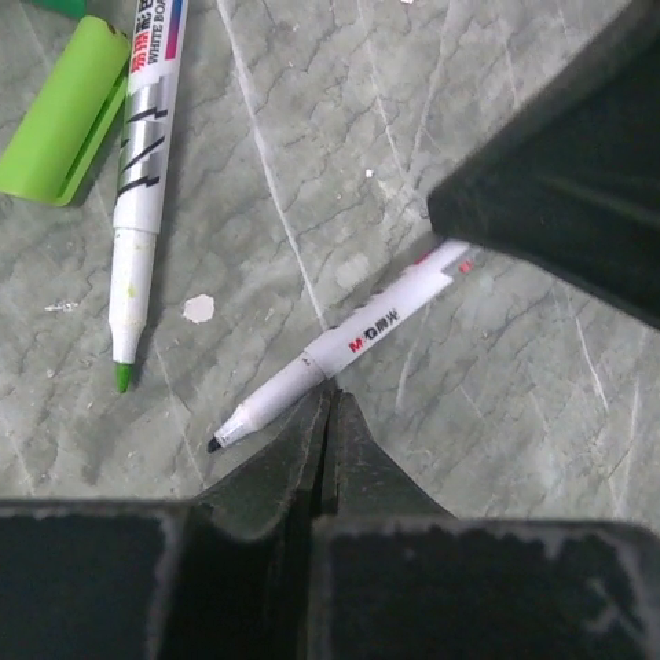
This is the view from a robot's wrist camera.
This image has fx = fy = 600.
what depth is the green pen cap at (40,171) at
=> 4.7 inches
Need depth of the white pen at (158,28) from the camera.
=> 5.0 inches
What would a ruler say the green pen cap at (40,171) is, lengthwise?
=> 1.6 inches
